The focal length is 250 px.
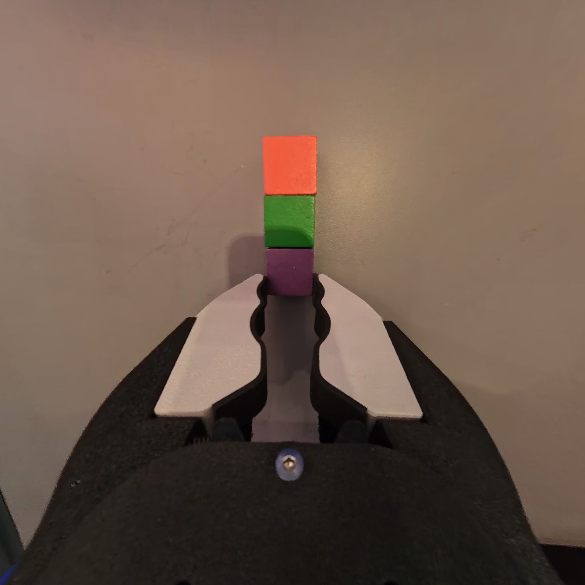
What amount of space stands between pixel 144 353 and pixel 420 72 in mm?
234

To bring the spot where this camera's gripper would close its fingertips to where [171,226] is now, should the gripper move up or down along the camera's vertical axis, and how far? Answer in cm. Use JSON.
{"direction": "up", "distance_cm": 3.3}

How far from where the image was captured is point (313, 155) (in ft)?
0.367

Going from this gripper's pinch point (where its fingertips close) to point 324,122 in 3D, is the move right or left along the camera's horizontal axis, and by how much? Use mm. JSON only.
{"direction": "right", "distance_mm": 18}

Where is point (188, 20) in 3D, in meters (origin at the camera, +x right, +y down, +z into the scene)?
(-0.052, -0.137, 0.123)

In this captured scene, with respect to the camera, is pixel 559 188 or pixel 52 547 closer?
pixel 52 547

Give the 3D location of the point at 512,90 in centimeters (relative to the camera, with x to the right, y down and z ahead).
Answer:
(10.9, -10.0, 12.2)

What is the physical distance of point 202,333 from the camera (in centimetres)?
8.6

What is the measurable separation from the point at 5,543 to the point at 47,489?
3.86 inches

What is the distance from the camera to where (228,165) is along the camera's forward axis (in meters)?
0.140

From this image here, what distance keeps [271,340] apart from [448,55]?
0.180 meters

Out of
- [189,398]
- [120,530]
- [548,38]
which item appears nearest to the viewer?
[120,530]

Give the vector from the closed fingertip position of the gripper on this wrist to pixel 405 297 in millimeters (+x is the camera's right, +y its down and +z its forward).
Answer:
(71, 11, 8)

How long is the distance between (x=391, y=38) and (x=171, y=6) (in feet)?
0.362

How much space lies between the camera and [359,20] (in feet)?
0.390

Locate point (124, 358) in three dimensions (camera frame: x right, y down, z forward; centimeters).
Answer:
(-12.1, 4.8, 17.7)

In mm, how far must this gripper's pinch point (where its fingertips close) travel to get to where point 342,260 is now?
34

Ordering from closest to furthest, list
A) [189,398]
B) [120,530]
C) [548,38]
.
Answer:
[120,530] < [189,398] < [548,38]

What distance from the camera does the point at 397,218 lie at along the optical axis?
141 millimetres

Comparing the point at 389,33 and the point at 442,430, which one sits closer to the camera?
the point at 442,430

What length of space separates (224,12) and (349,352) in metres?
0.172

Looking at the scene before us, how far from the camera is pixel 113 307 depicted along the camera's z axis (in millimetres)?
167

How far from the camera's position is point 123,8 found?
0.124m

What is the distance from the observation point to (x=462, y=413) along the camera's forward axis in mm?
63

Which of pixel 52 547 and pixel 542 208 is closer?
pixel 52 547

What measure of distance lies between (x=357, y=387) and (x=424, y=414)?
17 mm

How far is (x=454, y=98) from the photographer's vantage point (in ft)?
0.408
